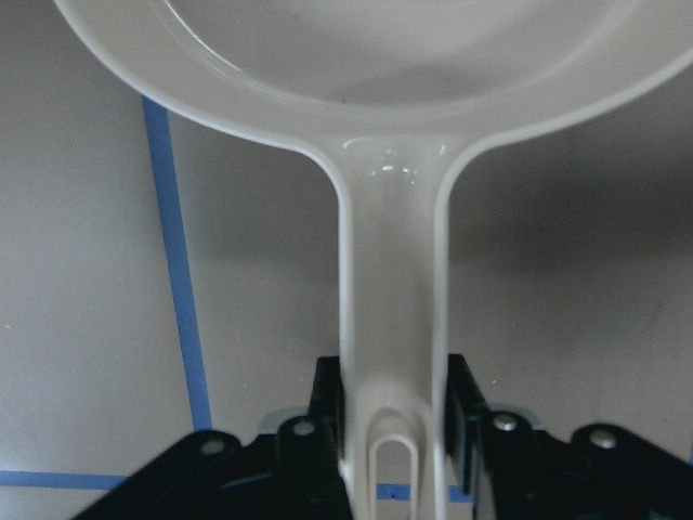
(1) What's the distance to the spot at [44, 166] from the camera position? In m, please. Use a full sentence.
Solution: The distance from the camera to the spot at [44, 166] comes out to 0.219 meters.
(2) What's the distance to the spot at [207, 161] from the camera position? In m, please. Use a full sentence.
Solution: The distance from the camera to the spot at [207, 161] comes out to 0.212 meters.
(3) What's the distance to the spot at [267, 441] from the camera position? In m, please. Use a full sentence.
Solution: The distance from the camera to the spot at [267, 441] comes out to 0.107 meters.
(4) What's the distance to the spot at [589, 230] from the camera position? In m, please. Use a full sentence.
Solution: The distance from the camera to the spot at [589, 230] comes out to 0.207 meters.
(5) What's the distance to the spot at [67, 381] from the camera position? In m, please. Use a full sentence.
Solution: The distance from the camera to the spot at [67, 381] comes out to 0.250 meters.
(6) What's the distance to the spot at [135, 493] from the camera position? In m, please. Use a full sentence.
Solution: The distance from the camera to the spot at [135, 493] comes out to 0.088 meters.
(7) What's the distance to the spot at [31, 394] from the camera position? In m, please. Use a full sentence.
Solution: The distance between the lens and the spot at [31, 394] is 0.254 meters.
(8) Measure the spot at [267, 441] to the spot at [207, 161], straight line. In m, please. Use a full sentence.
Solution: The distance separating the spot at [267, 441] and the spot at [207, 161] is roughly 0.139 meters.
